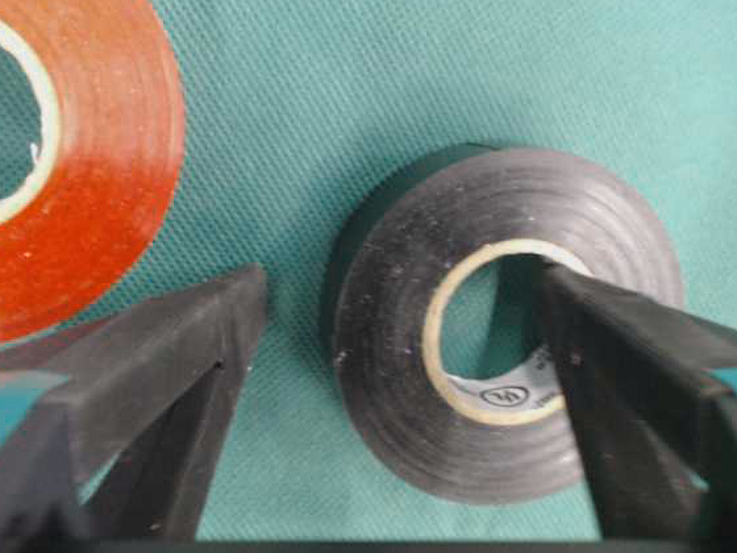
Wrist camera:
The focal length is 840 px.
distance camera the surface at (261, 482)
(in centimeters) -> Depth: 17.3 cm.
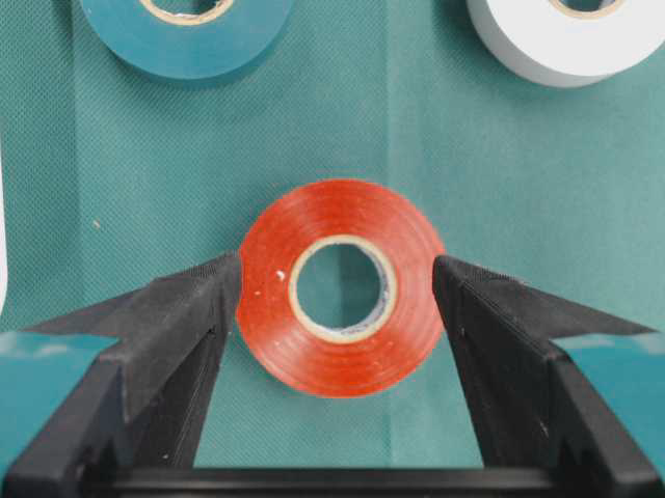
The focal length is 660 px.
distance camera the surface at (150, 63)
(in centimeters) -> Depth: 22.0 cm.
